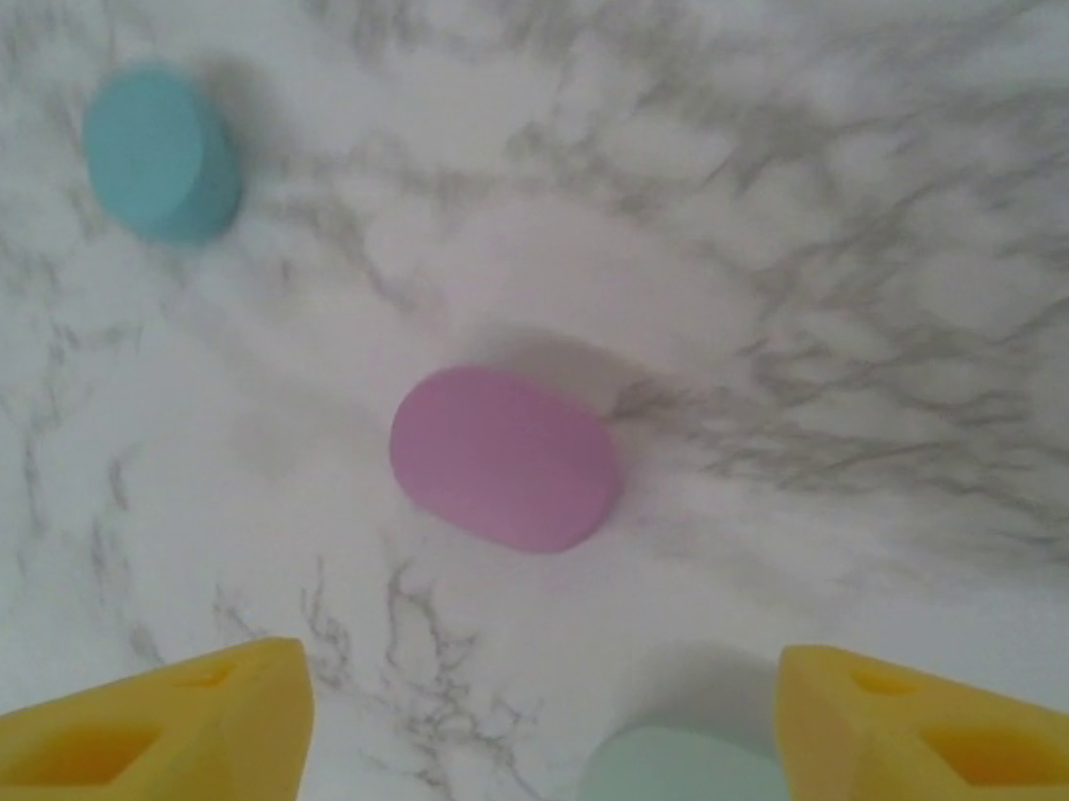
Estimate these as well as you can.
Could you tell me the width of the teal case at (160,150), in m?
The width across the teal case at (160,150) works out to 0.060 metres.

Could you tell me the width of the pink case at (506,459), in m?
The width across the pink case at (506,459) works out to 0.041 metres.

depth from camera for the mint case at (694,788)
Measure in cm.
The mint case at (694,788) lies at roughly 16.4 centimetres from the camera.

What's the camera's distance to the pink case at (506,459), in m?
The estimated depth of the pink case at (506,459) from the camera is 0.189 metres.

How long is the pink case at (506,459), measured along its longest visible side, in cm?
The overall length of the pink case at (506,459) works out to 6.0 centimetres.

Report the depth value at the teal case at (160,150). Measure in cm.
The teal case at (160,150) has a depth from the camera of 23.5 centimetres.

